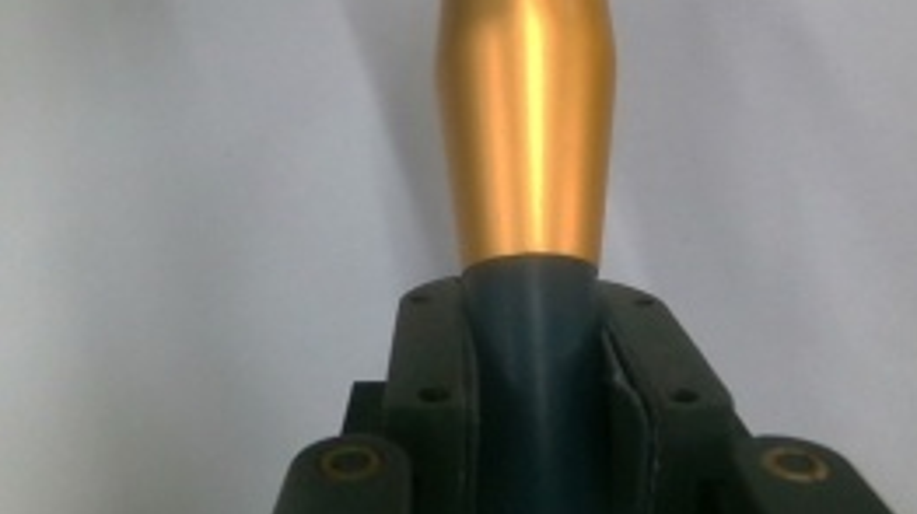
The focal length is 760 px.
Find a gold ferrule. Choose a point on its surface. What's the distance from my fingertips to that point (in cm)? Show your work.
Where the fingertips would meet: at (517, 353), depth ≈ 11.2 cm
Gold ferrule: at (523, 29), depth ≈ 8.2 cm
Ahead = object depth − fingertip depth = 8.2 − 11.2 = -3.0 cm
Right of the fingertips ≈ -0.2 cm
Down from the fingertips ≈ -3.7 cm
Straight-line distance = √(ahead² + right² + down²) = √((-3.0)² + (-0.2)² + (-3.7)²) = 4.8 cm
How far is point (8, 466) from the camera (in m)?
0.152
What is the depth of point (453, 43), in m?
0.086
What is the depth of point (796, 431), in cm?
14.1
